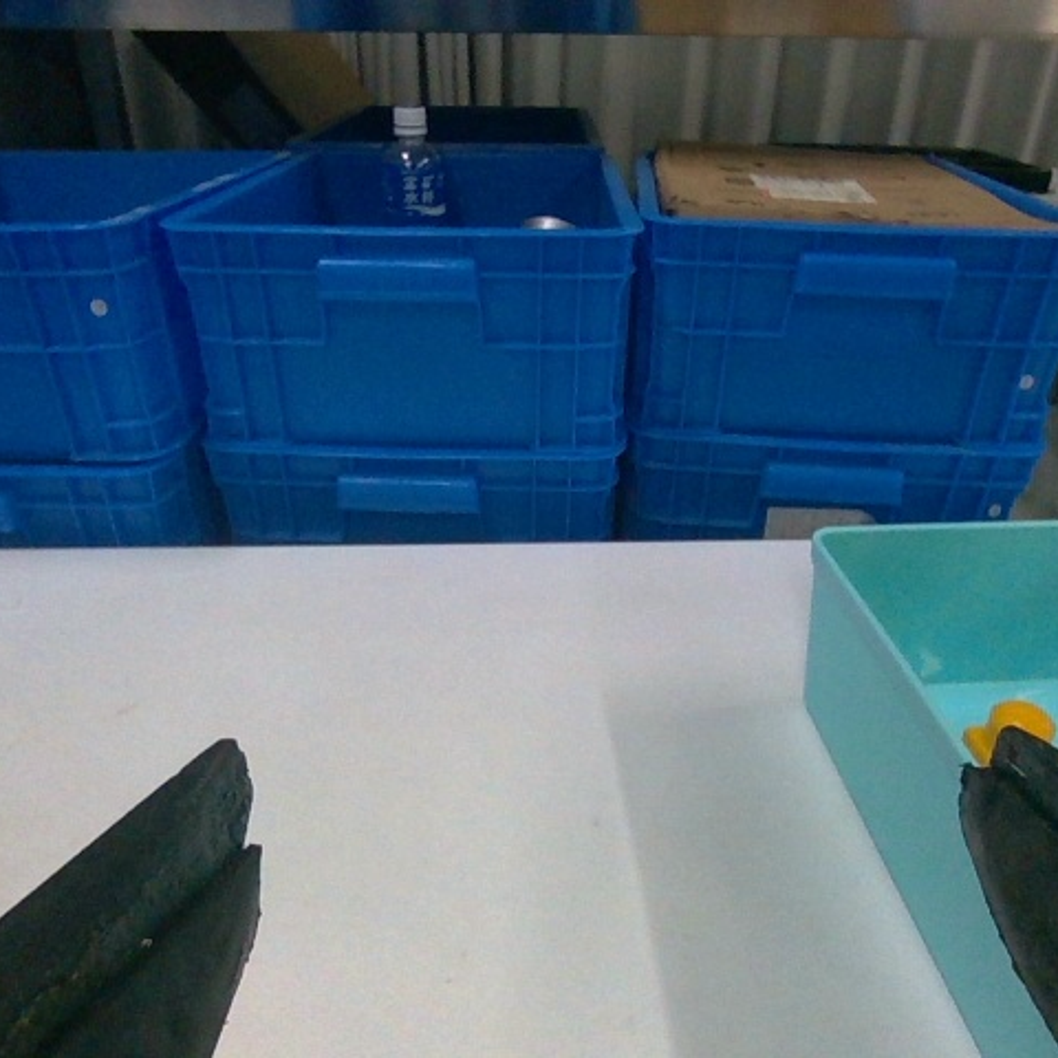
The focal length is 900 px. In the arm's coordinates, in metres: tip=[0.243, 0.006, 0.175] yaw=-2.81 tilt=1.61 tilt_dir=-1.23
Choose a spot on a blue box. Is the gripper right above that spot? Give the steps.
Blue box: pixel (876, 706)
Going straight down, the gripper lands: below the picture
Gap right in the picture: about 0.133 m
Gap up in the picture: about 0.236 m
Picture right, in the arm's axes = (cos(yaw), sin(yaw)) = (cos(-2.81), sin(-2.81)) = (-0.946, -0.326)
Picture up, in the arm's axes = (-sin(yaw), cos(yaw)) = (0.326, -0.946)
Move = gap right * picture right + gap up * picture up = 0.133 * (-0.946, -0.326) + 0.236 * (0.326, -0.946) = (-0.049, -0.267) m
Goal = tip + move = (0.243, 0.006) + (-0.049, -0.267) = (0.194, -0.261) m
Length of the move = sqrt((-0.049)^2 + (-0.267)^2) = 0.271 m
Lined up (within 0.02 m)? 0.271 >= 0.02, so no
